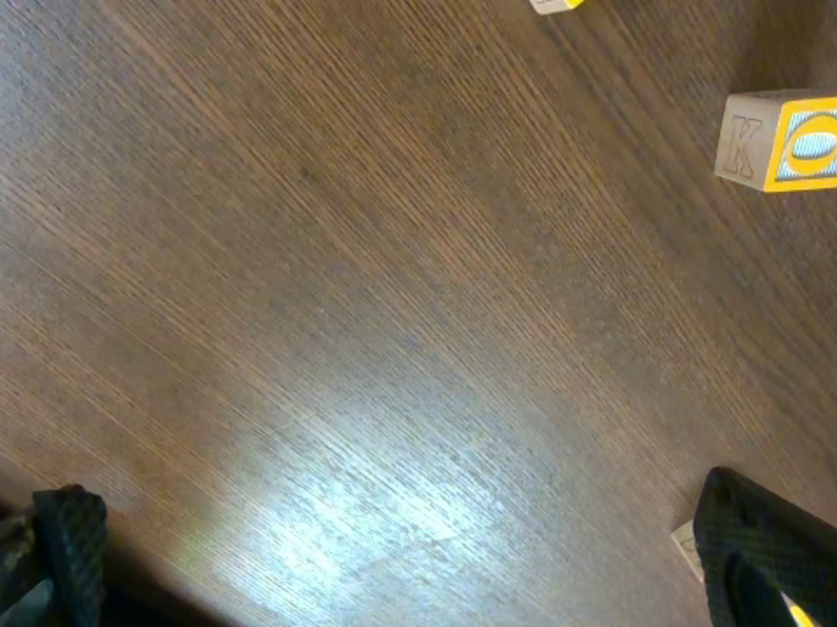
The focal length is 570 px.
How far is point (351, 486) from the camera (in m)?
0.28
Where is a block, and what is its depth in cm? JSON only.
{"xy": [790, 136], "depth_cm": 18.7}
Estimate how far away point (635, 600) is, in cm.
32.7
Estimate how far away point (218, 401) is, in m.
0.26
